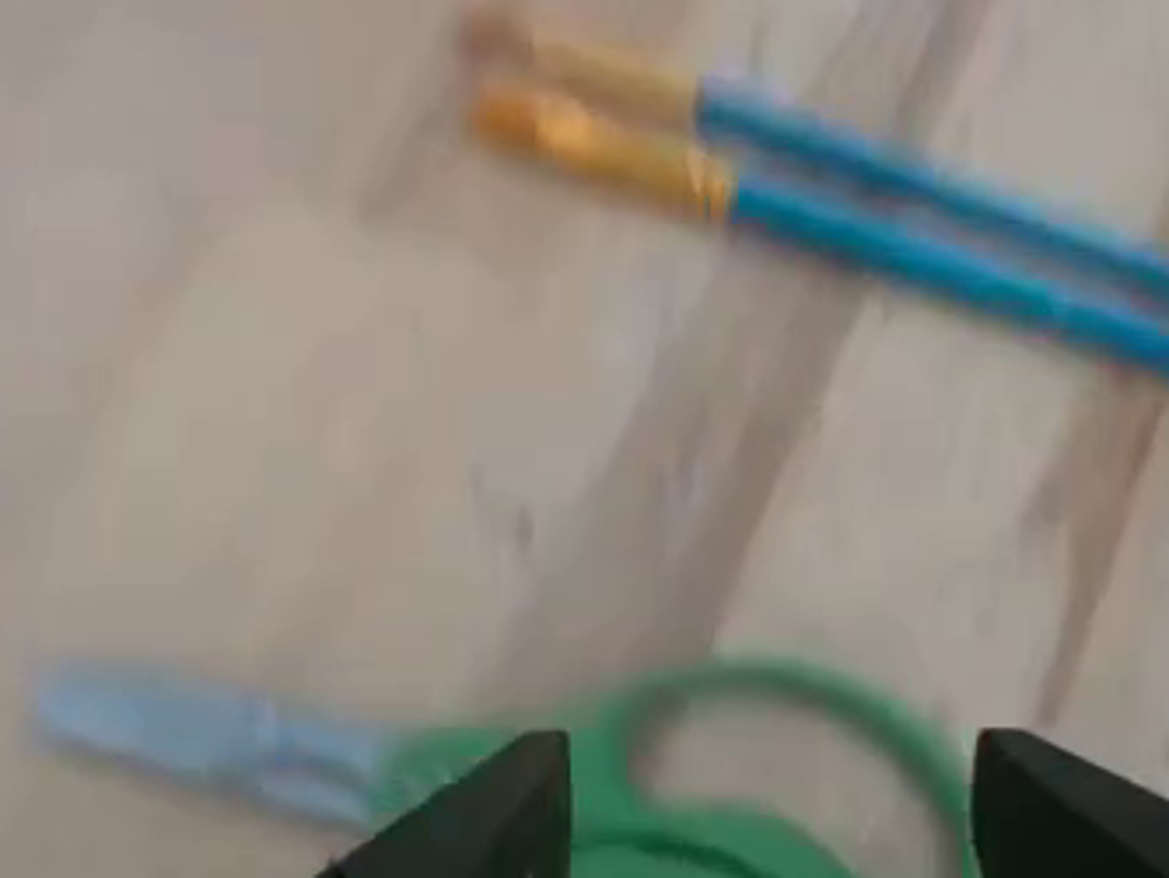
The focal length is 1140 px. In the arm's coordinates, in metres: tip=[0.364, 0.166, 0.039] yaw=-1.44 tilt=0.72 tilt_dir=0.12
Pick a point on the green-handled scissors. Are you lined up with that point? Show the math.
Green-handled scissors: pixel (712, 858)
Going straight down, the gripper lands at: (742, 825)
Gap right in the image ~ -0.005 m
Gap up in the image ~ -0.004 m
Image right, in the arm's axes = (cos(yaw), sin(yaw)) = (cos(-1.44), sin(-1.44)) = (0.130, -0.991)
Image up, in the arm's axes = (-sin(yaw), cos(yaw)) = (0.991, 0.130)
Move = gap right * image right + gap up * image up = -0.005 * (0.130, -0.991) + (-0.004) * (0.991, 0.130) = (-0.005, 0.004) m
New position = tip + move = (0.364, 0.166) + (-0.005, 0.004) = (0.359, 0.170) m
Length of the move = sqrt((-0.005)**2 + 0.004**2) = 0.006 m
Lined up (within 0.02 m)? 0.006 < 0.02, so yes
